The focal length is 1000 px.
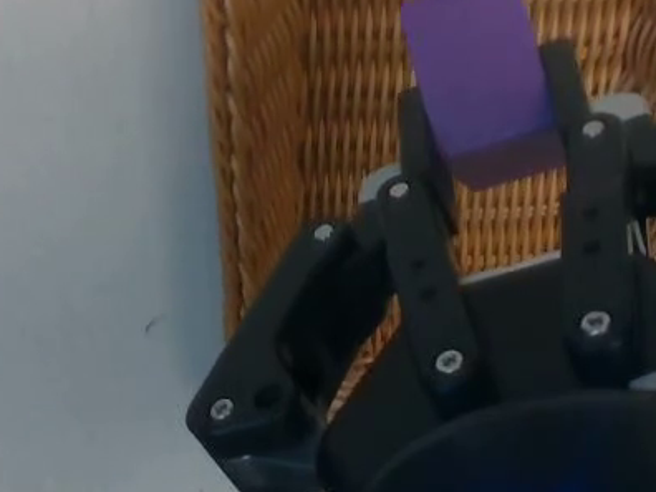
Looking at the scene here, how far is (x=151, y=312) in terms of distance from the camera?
49.7cm

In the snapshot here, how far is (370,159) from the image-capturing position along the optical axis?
424mm

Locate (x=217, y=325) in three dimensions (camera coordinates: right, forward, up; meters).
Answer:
(-0.055, 0.499, -0.039)

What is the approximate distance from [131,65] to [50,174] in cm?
6.9

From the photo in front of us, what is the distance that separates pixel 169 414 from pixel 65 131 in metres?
0.172

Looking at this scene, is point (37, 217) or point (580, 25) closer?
point (580, 25)

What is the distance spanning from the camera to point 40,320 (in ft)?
1.653

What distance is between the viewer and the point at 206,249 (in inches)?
18.59

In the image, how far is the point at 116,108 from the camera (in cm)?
43.3

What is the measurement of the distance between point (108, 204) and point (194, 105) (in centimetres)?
6.8

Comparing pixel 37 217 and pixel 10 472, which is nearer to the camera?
pixel 37 217

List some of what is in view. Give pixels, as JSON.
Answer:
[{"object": "purple triangular block", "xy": [479, 73]}]

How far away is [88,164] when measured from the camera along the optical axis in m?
0.450

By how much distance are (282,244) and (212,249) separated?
5.4 centimetres

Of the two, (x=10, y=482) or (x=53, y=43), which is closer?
(x=53, y=43)

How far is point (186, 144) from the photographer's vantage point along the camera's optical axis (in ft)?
1.446

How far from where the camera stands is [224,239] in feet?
1.276

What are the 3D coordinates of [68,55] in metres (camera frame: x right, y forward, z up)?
(-0.106, 0.420, 0.078)
